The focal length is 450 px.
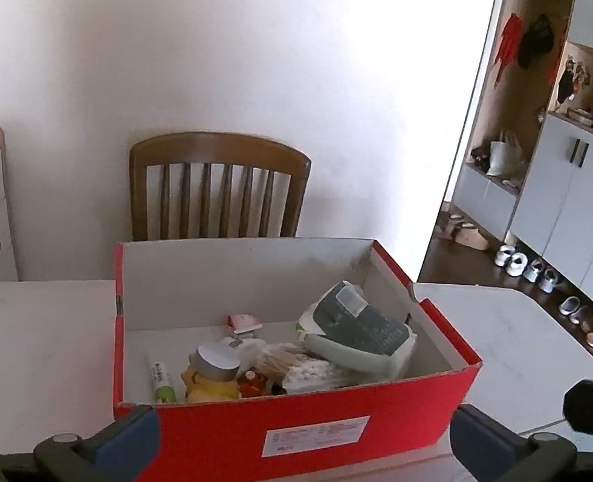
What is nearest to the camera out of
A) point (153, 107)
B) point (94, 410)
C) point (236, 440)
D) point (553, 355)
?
point (236, 440)

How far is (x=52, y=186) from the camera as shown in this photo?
1046 mm

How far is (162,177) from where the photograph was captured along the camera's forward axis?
3.629 feet

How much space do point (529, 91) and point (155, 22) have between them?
2573 millimetres

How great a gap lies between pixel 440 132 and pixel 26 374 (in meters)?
1.231

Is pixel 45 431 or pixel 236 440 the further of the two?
pixel 45 431

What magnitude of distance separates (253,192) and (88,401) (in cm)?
86.6

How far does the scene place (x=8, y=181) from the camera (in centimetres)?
99.9

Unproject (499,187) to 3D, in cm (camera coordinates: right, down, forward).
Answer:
(127.8, -37.1, 267.6)

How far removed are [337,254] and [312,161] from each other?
0.773 metres

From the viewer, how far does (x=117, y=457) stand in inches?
3.82

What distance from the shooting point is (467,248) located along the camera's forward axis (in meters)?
2.715

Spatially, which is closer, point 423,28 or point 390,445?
point 390,445

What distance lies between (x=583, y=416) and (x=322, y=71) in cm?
110.5

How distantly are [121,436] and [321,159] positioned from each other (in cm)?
116.9

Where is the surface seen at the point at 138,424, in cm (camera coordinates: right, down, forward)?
(-4.4, 4.9, 11.2)

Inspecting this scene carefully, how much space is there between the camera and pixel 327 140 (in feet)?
3.972

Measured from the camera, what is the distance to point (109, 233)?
115.2 cm

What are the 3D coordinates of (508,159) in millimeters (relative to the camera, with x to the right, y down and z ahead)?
(1386, -570, 2746)

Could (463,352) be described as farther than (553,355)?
No

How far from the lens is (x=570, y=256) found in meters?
2.135

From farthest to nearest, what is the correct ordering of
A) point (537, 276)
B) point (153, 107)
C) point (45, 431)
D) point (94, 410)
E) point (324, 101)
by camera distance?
point (537, 276), point (324, 101), point (153, 107), point (94, 410), point (45, 431)

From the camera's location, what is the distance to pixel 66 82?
0.944 metres
